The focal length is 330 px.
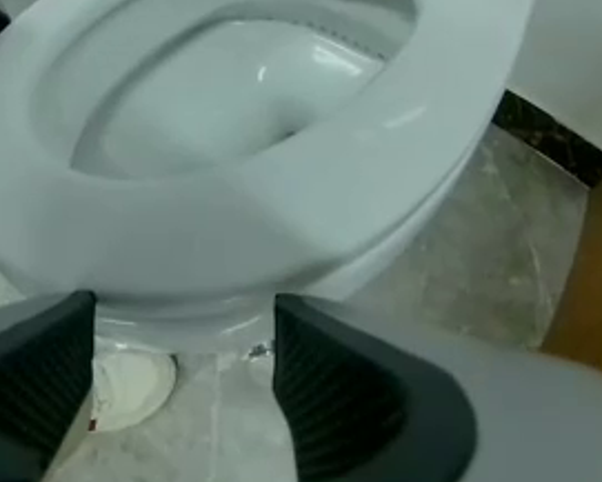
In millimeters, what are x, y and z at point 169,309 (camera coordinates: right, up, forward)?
(-44, -26, 117)

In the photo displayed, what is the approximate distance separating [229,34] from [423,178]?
34.0cm

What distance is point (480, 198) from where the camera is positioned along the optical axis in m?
0.699

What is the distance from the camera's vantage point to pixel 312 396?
0.341ft

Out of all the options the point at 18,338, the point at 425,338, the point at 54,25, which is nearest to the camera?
the point at 18,338

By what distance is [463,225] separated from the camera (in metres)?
0.670

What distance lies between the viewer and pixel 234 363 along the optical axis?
1.780 ft

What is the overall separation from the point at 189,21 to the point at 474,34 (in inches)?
10.57

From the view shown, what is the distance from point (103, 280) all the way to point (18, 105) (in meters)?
0.118

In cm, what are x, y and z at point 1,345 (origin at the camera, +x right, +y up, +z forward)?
(-6.5, -3.0, 6.0)

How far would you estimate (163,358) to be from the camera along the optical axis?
0.489m

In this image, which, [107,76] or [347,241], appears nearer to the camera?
[347,241]

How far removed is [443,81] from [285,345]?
0.461ft

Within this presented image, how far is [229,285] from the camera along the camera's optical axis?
0.121m

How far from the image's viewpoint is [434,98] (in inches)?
6.14

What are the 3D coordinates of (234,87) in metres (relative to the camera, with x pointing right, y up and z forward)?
(-0.079, 0.197, 0.405)

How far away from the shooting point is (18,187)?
0.366 feet

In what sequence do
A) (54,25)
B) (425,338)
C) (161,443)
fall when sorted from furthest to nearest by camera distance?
(161,443) → (54,25) → (425,338)

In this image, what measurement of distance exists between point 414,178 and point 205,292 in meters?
0.093

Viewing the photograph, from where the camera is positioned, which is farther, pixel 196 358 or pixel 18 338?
pixel 196 358

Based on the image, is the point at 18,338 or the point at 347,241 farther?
the point at 347,241

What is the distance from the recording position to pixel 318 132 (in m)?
0.140

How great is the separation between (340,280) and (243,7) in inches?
14.04
